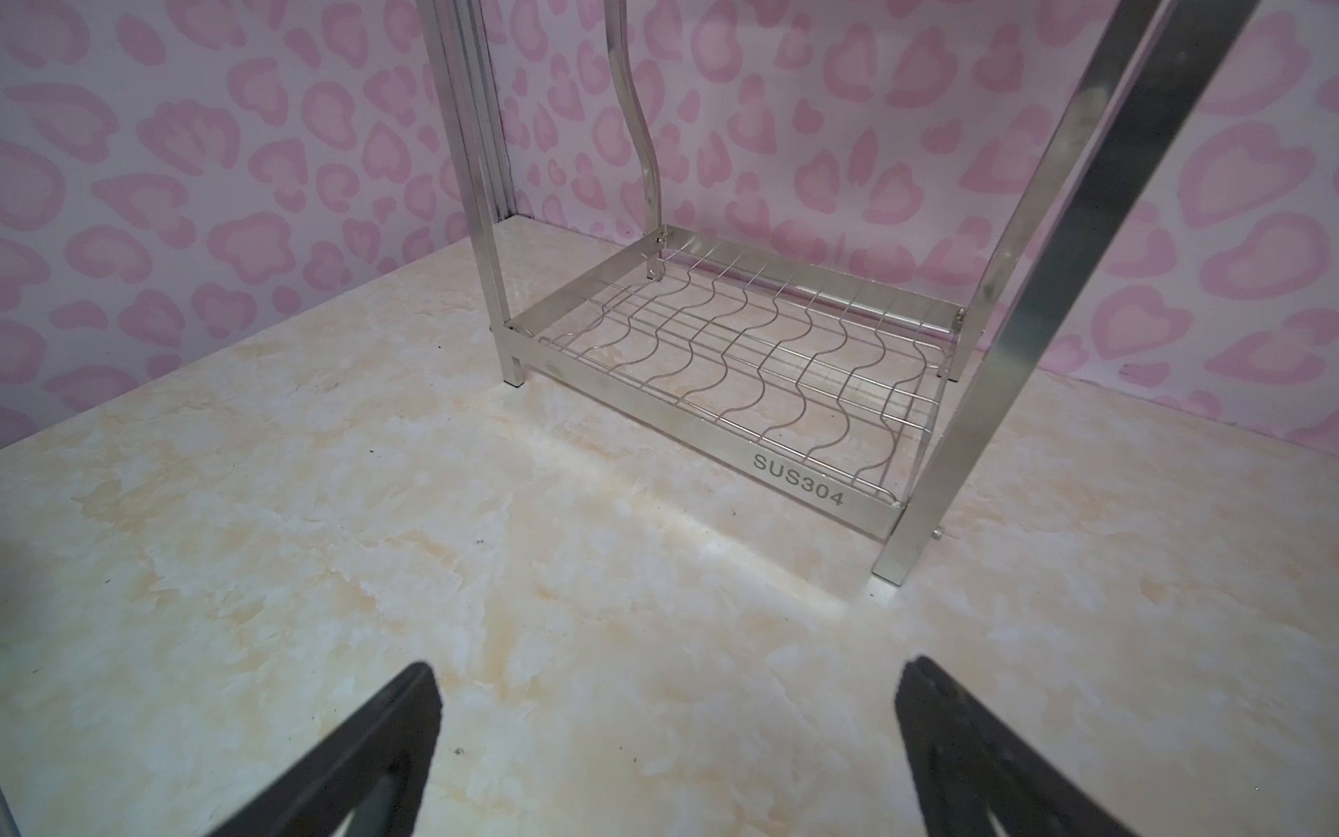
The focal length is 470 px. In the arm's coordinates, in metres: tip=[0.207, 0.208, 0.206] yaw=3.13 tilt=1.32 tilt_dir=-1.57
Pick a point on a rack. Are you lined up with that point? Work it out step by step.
Rack: at (797, 478)
Going straight down, the gripper lands: below the image
Error right in the image ≈ 0.092 m
Error up in the image ≈ 0.181 m
Image right, in the arm's axes = (cos(yaw), sin(yaw)) = (cos(3.13), sin(3.13)) = (-1.000, 0.012)
Image up, in the arm's axes = (-sin(yaw), cos(yaw)) = (-0.012, -1.000)
Move = error right × image right + error up × image up = 0.092 × (-1.000, 0.012) + 0.181 × (-0.012, -1.000) = (-0.094, -0.180) m
New position = tip + move = (0.207, 0.208) + (-0.094, -0.180) = (0.113, 0.028) m
Length of the move = √((-0.094)² + (-0.180)²) = 0.203 m
Lined up (within 0.02 m)? 0.203 ≥ 0.02, so no
